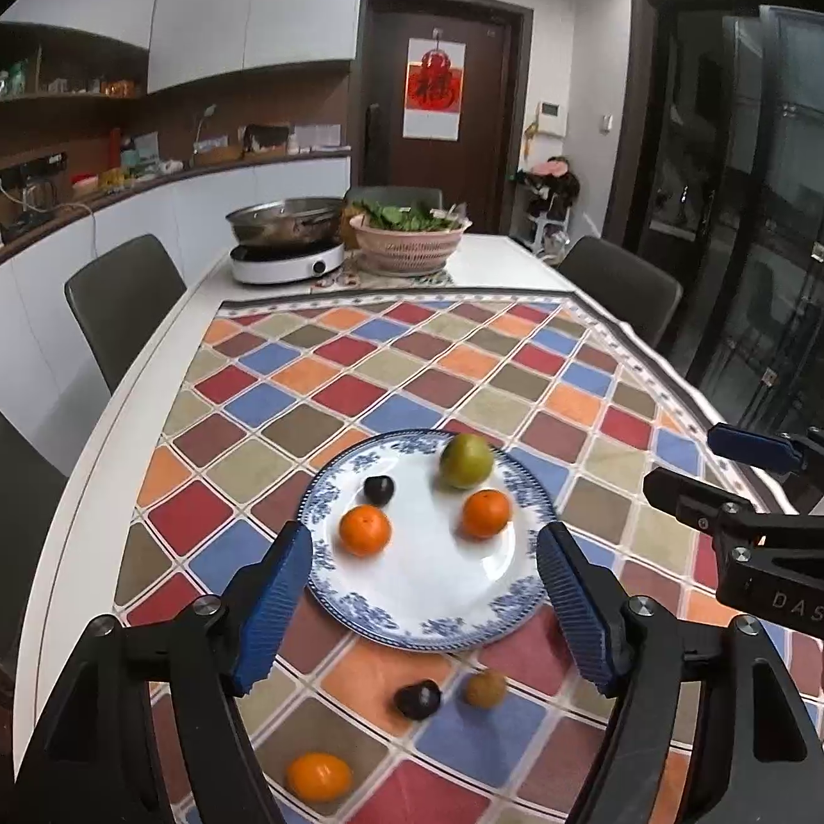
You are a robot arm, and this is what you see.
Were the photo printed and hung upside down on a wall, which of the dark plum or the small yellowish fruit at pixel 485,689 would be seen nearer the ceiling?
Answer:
The small yellowish fruit.
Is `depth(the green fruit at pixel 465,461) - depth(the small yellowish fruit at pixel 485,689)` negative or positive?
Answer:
Positive.
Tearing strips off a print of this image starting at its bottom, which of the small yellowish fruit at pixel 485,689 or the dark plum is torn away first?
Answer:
The small yellowish fruit.
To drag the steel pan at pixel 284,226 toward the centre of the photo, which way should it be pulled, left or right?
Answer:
Right.
